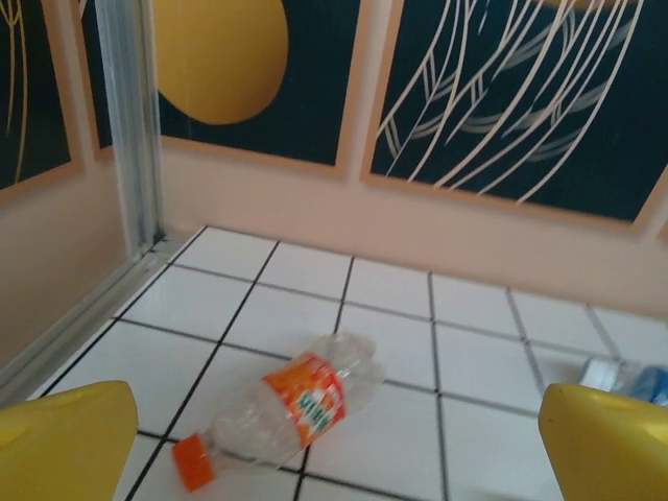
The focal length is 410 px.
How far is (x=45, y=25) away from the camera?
0.35 metres

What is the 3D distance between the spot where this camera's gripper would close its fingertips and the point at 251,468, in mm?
217

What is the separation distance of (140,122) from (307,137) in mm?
193

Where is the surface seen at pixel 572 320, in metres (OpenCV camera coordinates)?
(0.283, 0.080, 0.483)

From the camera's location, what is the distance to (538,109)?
0.43 metres

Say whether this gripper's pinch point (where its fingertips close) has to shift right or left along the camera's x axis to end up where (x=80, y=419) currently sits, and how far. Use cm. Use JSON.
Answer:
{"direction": "left", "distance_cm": 4.8}

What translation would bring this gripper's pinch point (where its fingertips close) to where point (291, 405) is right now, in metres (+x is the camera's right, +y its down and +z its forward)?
(-0.027, 0.064, 0.172)

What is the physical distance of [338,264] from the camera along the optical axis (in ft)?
1.70

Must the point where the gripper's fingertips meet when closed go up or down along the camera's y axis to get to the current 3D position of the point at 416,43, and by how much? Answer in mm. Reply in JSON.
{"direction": "up", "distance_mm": 245}

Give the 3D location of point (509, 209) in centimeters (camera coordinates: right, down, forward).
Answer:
(20.8, -5.1, 48.2)

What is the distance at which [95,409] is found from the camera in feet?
0.26

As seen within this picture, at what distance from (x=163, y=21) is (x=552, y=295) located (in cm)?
56.0

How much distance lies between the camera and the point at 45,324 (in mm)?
394

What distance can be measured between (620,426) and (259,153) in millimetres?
469

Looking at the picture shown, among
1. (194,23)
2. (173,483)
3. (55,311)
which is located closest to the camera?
(173,483)

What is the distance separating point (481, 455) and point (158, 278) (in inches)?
13.87

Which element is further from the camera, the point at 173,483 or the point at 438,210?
the point at 438,210

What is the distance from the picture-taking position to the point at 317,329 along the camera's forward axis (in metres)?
0.41

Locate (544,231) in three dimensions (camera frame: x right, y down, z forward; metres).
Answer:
(0.252, -0.026, 0.488)

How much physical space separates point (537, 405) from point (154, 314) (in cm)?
36.0

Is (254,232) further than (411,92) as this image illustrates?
Yes

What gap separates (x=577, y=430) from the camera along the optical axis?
81 millimetres

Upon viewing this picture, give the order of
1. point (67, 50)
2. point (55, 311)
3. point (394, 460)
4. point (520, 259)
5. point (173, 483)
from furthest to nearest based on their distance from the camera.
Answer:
point (520, 259), point (55, 311), point (67, 50), point (394, 460), point (173, 483)

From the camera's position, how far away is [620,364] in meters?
0.43

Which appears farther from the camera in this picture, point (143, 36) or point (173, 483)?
point (143, 36)

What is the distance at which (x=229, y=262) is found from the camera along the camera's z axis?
48.8 centimetres
